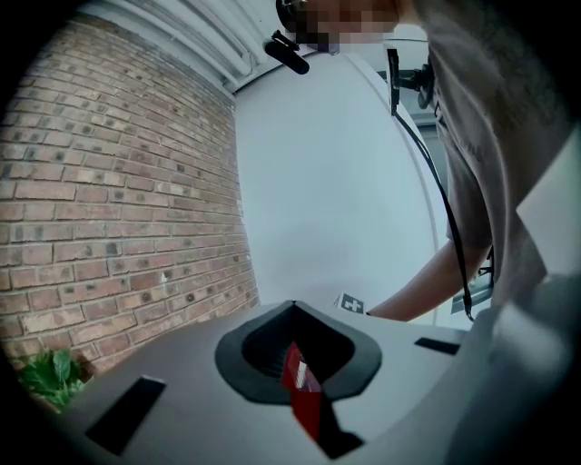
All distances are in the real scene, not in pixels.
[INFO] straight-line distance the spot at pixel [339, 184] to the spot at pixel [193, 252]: 771 mm
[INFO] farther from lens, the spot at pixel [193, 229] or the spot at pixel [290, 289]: the spot at pixel [290, 289]
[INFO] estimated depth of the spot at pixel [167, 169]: 453 mm
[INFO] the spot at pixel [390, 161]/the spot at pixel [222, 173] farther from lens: the spot at pixel [222, 173]
